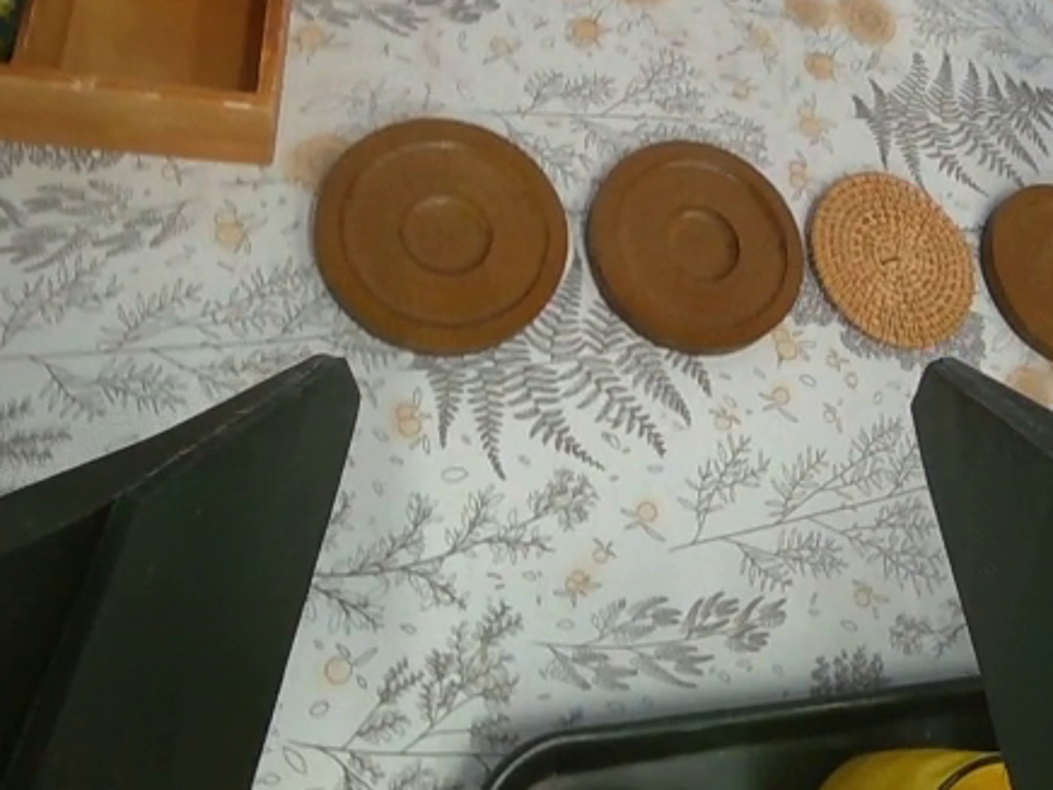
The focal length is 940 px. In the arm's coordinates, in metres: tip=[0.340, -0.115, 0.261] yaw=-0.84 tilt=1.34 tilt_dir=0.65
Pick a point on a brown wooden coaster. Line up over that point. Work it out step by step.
Brown wooden coaster: pixel (443, 230)
Spot straight below the gripper: (416, 574)
Gap right in the image ≈ -0.006 m, ignoring height (the point only appears right of the landing spot because of the viewpoint)
Gap up in the image ≈ 0.143 m
Image right, in the arm's axes = (cos(yaw), sin(yaw)) = (cos(-0.84), sin(-0.84)) = (0.667, -0.745)
Image up, in the arm's axes = (-sin(yaw), cos(yaw)) = (0.745, 0.667)
Move = gap right × image right + gap up × image up = -0.006 × (0.667, -0.745) + 0.143 × (0.745, 0.667) = (0.103, 0.100) m
Goal = tip + move = (0.340, -0.115) + (0.103, 0.100) = (0.443, -0.015) m
Length of the move = √(0.103² + 0.100²) = 0.144 m
Lined up before moving (within 0.02 m)? 0.144 ≥ 0.02, so no
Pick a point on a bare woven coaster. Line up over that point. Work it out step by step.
Bare woven coaster: pixel (894, 259)
Spot straight below the gripper: (416, 574)
Gap right in the image ≈ 0.226 m
Gap up in the image ≈ 0.167 m
Image right, in the arm's axes = (cos(yaw), sin(yaw)) = (cos(-0.84), sin(-0.84)) = (0.667, -0.745)
Image up, in the arm's axes = (-sin(yaw), cos(yaw)) = (0.745, 0.667)
Move = gap right × image right + gap up × image up = 0.226 × (0.667, -0.745) + 0.167 × (0.745, 0.667) = (0.275, -0.057) m
Goal = tip + move = (0.340, -0.115) + (0.275, -0.057) = (0.615, -0.172) m
Length of the move = √(0.275² + (-0.057)²) = 0.281 m
Lined up before moving (within 0.02 m)? 0.281 ≥ 0.02, so no
